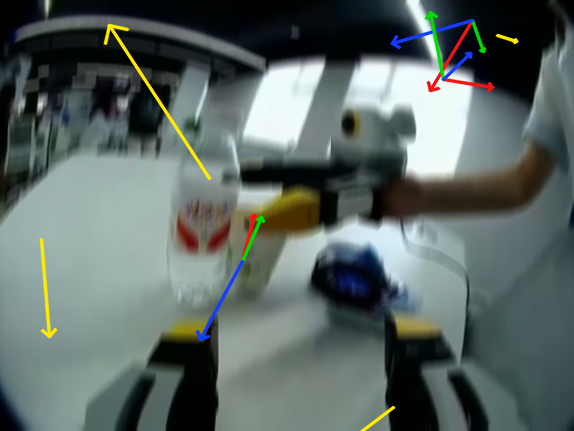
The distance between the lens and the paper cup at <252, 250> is 0.205 m.
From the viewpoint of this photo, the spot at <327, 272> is 0.291 m away.
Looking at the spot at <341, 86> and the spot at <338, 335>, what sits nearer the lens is the spot at <338, 335>.
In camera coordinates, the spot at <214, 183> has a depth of 0.154 m.
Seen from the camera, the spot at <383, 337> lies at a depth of 0.208 m.
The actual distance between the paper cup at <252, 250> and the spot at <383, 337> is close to 0.179 m.
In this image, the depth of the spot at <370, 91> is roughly 2.481 m.
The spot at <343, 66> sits 2.726 m from the camera.
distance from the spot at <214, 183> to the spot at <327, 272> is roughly 0.202 m
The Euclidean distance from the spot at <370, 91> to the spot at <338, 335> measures 3.105 m.
